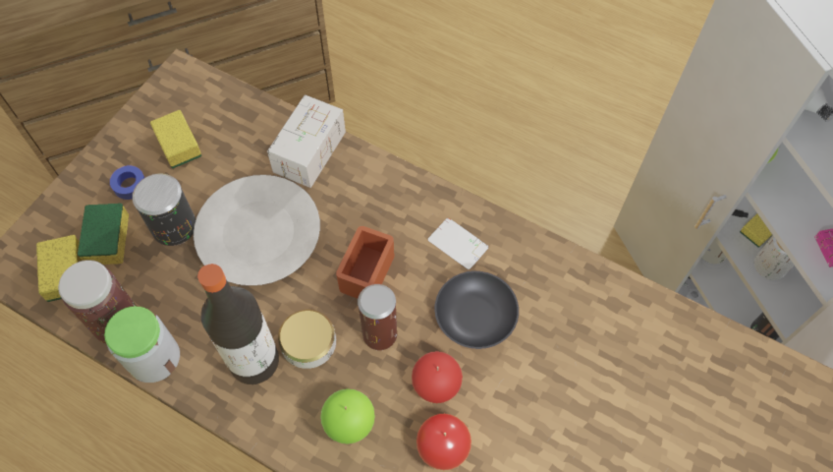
[INFO] measured depth of the plate at column 257, row 229: 4 ft
[INFO] the bowl at column 476, row 310 depth: 4 ft
[INFO] less depth (pixel column 565, row 396 vs pixel column 770, row 288): pixel column 565, row 396
